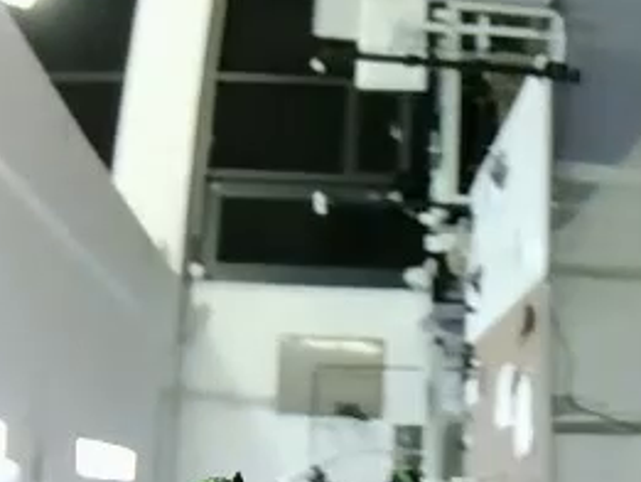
The camera sees pixel (266, 193) at a depth of 6.01m.
In camera coordinates, pixel (239, 129) has a depth of 5.91m.
Measured in 3D, the distance from pixel (266, 193) to pixel (239, 129) is 0.46m.
